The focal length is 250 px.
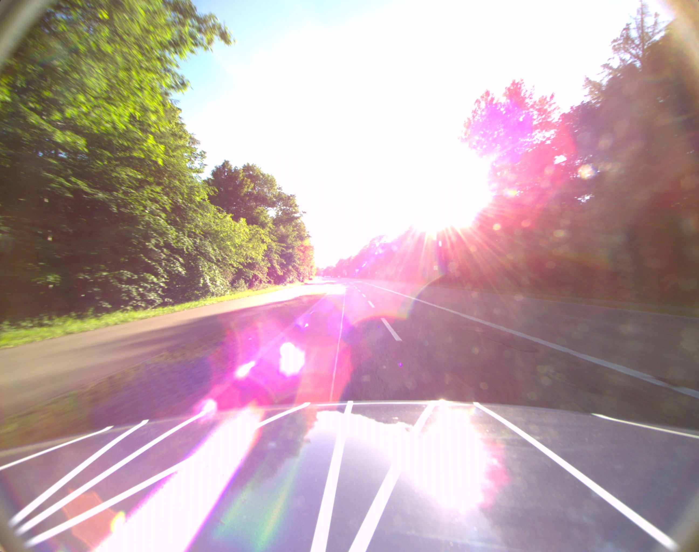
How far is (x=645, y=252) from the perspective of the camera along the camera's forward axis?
1503cm

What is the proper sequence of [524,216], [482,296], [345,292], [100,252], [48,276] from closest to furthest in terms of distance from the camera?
1. [48,276]
2. [100,252]
3. [482,296]
4. [524,216]
5. [345,292]

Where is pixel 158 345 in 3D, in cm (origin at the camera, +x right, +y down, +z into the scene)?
(-481, 166, 615)

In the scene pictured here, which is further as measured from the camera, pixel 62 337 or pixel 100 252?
pixel 100 252

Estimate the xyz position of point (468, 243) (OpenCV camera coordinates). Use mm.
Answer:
(11615, -3463, 24235)

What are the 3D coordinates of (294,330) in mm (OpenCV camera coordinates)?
(-1815, 1655, 7885)

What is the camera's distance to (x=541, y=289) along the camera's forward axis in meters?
20.0

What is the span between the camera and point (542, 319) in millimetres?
8381

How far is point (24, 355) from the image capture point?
208 inches

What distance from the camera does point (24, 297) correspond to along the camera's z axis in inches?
306

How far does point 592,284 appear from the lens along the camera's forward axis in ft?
53.3

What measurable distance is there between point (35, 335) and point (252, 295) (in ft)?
43.5

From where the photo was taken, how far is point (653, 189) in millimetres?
10123

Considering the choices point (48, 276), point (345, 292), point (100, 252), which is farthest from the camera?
point (345, 292)

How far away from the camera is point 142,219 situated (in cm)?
907

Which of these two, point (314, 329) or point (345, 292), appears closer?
point (314, 329)

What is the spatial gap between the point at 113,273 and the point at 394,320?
1069cm

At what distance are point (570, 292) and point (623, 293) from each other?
3354 millimetres

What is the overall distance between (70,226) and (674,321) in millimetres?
19607

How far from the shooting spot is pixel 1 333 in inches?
274

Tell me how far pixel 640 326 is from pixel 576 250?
17649 millimetres

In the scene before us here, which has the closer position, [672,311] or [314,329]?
[314,329]

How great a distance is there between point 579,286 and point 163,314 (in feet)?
83.7
